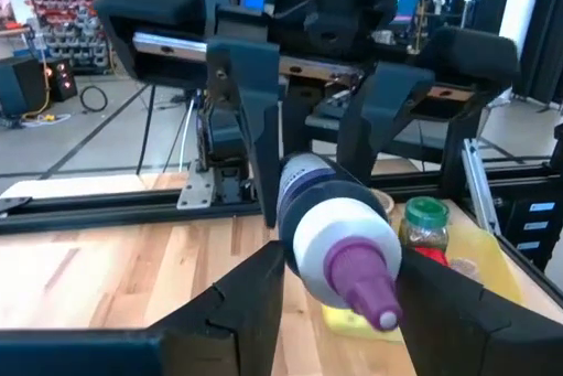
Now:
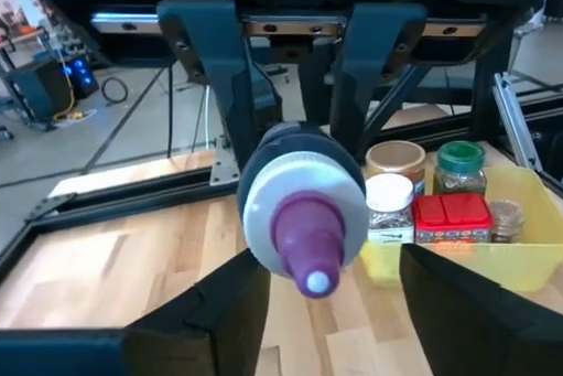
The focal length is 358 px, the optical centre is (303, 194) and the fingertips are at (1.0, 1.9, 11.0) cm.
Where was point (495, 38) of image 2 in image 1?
[477, 106]
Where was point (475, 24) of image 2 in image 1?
[466, 91]
